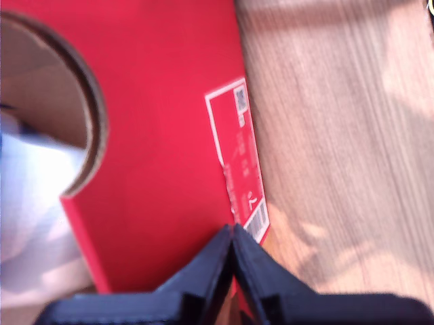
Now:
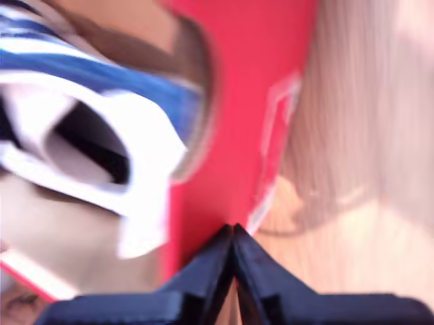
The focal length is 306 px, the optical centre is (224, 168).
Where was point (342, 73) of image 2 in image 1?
[294, 161]
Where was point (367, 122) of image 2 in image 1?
[327, 200]
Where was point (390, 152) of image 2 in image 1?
[355, 225]
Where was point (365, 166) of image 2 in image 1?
[336, 239]
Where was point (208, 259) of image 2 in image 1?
on the gripper
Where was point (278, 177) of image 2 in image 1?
hidden
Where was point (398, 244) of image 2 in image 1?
hidden
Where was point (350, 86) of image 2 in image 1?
[304, 171]
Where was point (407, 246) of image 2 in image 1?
hidden
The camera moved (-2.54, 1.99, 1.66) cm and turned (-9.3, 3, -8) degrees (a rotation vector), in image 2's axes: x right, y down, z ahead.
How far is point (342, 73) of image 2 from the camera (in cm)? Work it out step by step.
In image 1: (294, 161)
Lens distortion: small
With the camera's turn undone = (294, 161) rotated by (9.3, -3, 8) degrees = (282, 120)
Shift in x = 282 - 342 = -60 px
Pixels from centre = 282 - 224 = 58 px
Depth = (focal length · move right - pixels from centre · move ahead) / shift = (306 · (-2.54) - 58 · 1.66) / (-60) = (-777.24 - 96.28) / (-60) = -873.52 / (-60) = 14.6 cm
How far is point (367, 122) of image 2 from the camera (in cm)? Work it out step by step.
In image 1: (327, 200)
Lens distortion: small
With the camera's turn undone = (327, 200) rotated by (9.3, -3, 8) degrees = (307, 163)
Shift in x = 307 - 367 = -60 px
Pixels from centre = 307 - 224 = 83 px
Depth = (focal length · move right - pixels from centre · move ahead) / shift = (306 · (-2.54) - 83 · 1.66) / (-60) = (-777.24 - 137.78) / (-60) = -915.02 / (-60) = 15.3 cm
